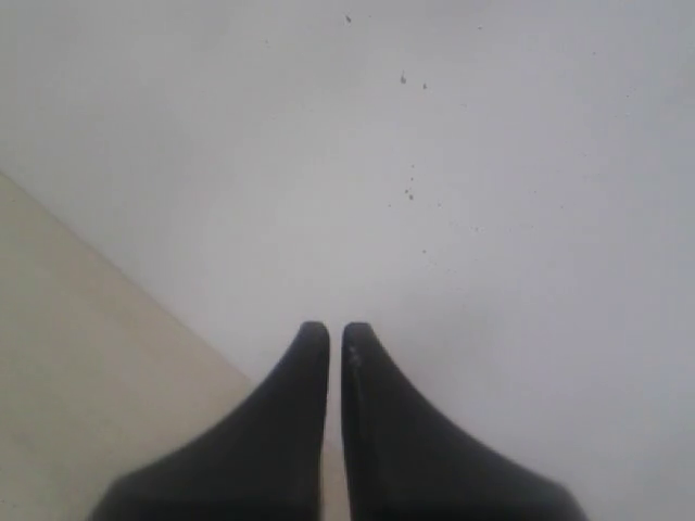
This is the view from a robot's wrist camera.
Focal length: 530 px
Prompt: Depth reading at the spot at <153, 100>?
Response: I'd say 60.9 cm.

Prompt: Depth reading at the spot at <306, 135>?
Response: I'd say 61.7 cm.

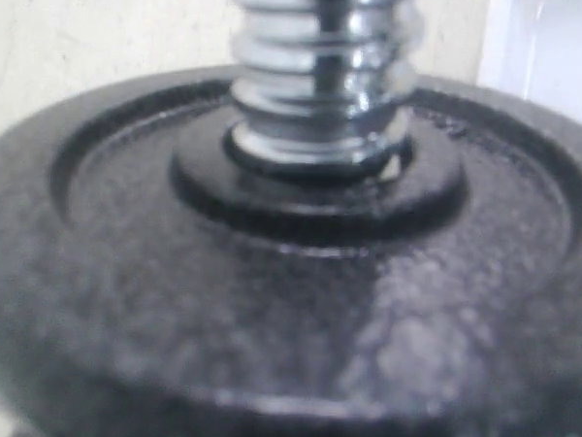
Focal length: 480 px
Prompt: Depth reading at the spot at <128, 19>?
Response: I'd say 21.1 cm.

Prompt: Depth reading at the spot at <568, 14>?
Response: I'd say 16.2 cm.

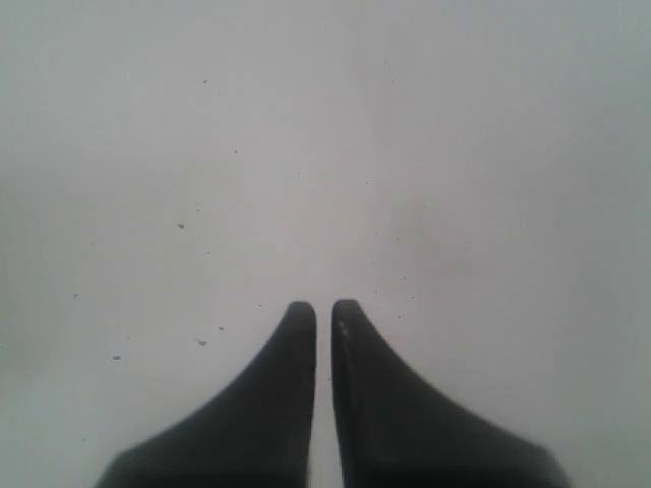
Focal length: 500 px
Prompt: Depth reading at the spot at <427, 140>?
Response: I'd say 59.6 cm.

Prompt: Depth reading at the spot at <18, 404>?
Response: I'd say 55.9 cm.

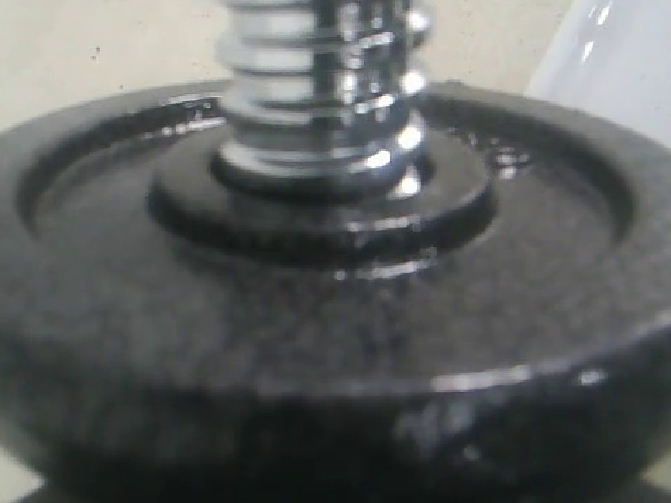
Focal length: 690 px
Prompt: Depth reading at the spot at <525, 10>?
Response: I'd say 27.5 cm.

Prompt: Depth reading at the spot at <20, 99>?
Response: I'd say 38.9 cm.

